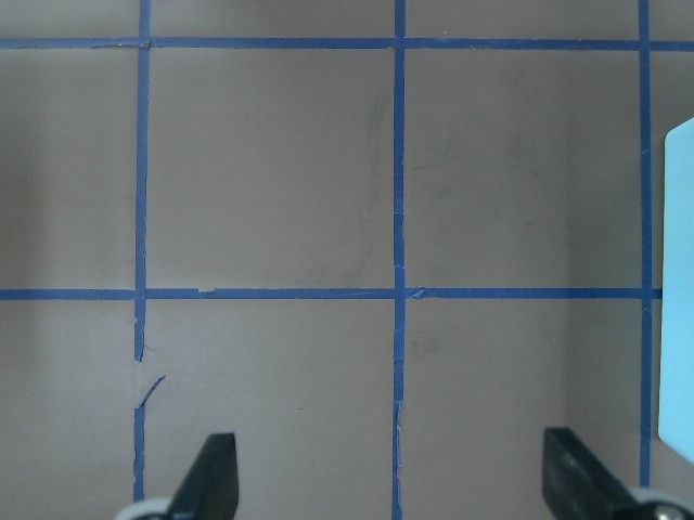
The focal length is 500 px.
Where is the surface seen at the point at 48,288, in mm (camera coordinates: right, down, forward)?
(-290, 31, 475)

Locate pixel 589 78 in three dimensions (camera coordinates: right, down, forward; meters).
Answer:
(0.227, -0.172, 0.482)

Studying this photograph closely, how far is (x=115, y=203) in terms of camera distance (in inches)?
18.72

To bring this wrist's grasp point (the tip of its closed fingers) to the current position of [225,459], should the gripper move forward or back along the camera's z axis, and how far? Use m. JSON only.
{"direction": "back", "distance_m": 0.029}

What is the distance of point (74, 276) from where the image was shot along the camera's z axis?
475 mm

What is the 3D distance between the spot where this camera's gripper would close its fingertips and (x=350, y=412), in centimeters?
33.2

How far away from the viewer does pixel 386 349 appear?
18.90 inches

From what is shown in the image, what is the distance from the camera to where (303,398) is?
47.9cm

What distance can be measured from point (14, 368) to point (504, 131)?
0.52 metres

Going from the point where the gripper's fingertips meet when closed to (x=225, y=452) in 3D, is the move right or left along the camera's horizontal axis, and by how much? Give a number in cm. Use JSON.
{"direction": "left", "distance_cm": 4.5}

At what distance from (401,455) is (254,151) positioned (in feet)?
1.06

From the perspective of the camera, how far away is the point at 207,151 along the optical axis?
477 millimetres

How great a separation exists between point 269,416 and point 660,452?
0.38 metres

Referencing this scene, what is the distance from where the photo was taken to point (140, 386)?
0.48 meters

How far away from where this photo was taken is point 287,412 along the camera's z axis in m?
0.48

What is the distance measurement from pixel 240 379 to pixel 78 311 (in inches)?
6.55

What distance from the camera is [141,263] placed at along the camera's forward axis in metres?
0.48

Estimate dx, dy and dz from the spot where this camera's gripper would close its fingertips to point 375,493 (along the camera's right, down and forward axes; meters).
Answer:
(0.010, 0.167, 0.320)

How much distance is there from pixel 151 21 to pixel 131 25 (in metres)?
0.02

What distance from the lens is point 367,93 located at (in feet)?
1.57

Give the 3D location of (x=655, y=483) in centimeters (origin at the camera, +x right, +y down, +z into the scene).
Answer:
(29.4, 22.1, 48.4)

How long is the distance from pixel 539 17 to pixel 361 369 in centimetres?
38.0
